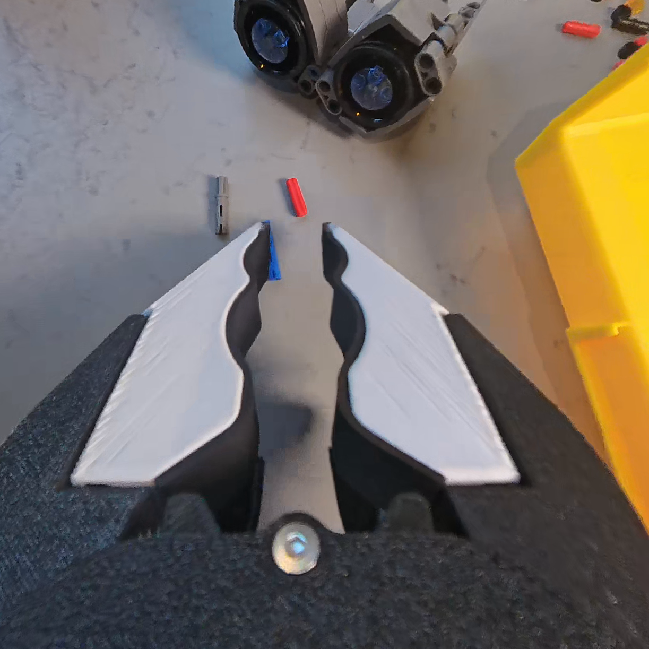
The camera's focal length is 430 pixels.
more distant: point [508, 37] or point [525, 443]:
point [508, 37]
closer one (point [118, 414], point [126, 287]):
point [118, 414]
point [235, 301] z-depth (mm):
97
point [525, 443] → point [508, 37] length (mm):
197
